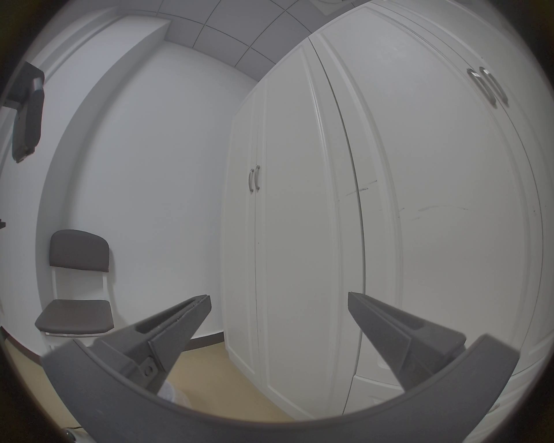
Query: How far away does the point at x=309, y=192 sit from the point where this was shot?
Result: 39.7 centimeters
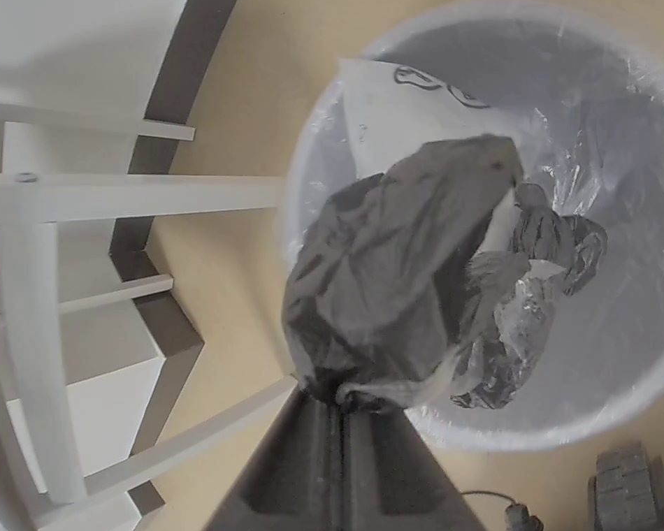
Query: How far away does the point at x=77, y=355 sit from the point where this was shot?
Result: 56.1 centimeters
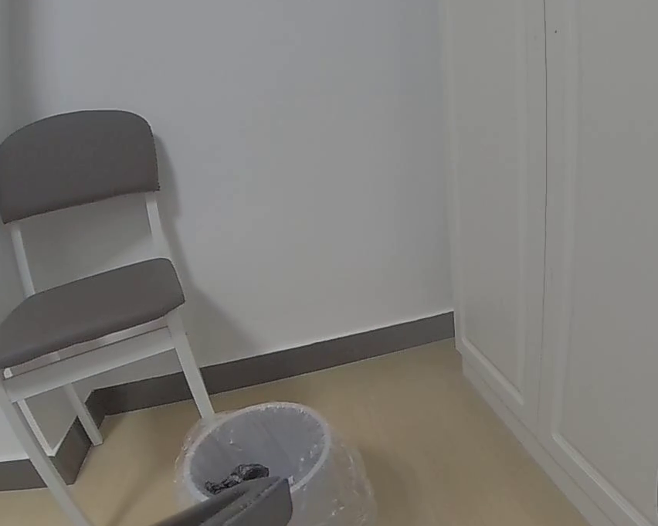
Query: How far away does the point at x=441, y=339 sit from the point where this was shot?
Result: 125.6 centimeters
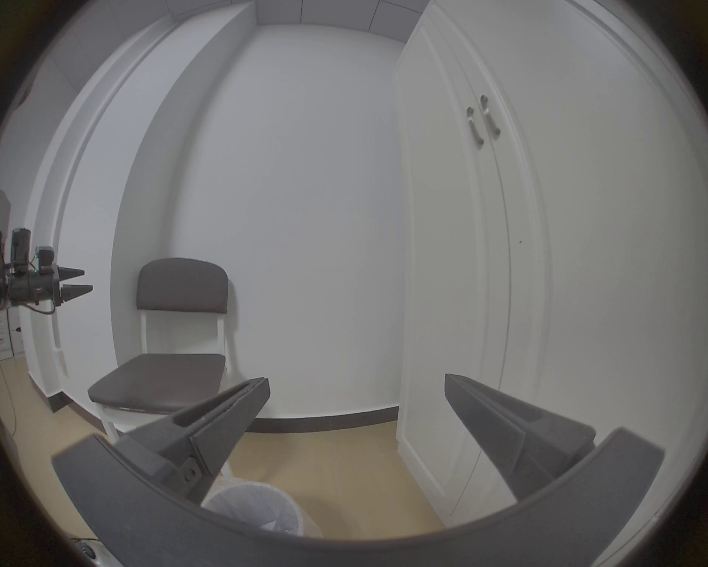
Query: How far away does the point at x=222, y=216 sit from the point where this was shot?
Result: 69.6 centimeters
